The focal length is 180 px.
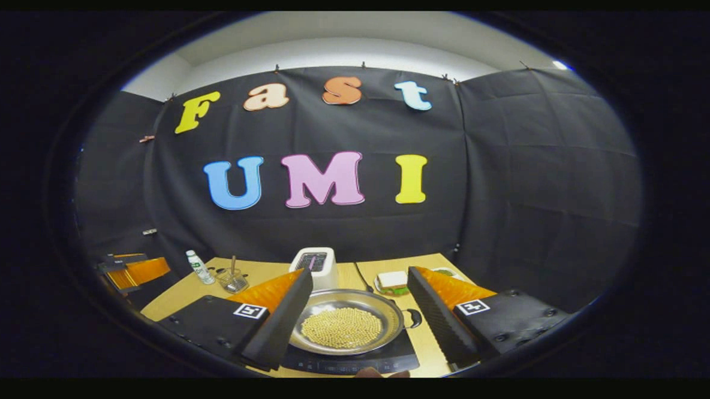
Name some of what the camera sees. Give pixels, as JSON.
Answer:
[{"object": "induction cooktop", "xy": [356, 357]}]

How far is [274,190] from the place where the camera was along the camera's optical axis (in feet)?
2.351

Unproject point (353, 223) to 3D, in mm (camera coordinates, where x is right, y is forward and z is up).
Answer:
(-7, 781, -115)

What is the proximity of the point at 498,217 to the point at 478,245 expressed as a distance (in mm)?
212

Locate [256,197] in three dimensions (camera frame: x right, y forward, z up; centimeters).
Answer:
(-43.2, 71.5, 1.6)

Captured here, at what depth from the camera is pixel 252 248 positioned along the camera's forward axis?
75.1 centimetres

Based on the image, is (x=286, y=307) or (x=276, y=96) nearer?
(x=286, y=307)

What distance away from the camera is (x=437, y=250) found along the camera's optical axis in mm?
868

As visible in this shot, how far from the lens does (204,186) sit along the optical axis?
2.166 ft

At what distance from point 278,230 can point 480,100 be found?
1.267 m

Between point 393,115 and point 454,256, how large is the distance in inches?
35.89

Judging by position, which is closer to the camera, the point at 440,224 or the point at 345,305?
the point at 345,305

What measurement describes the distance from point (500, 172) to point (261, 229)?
1.168 m

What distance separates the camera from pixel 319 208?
75.3 cm

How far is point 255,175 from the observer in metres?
0.695

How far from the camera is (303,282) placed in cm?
11.6

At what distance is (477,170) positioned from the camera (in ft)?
2.459

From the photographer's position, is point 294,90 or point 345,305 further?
point 294,90
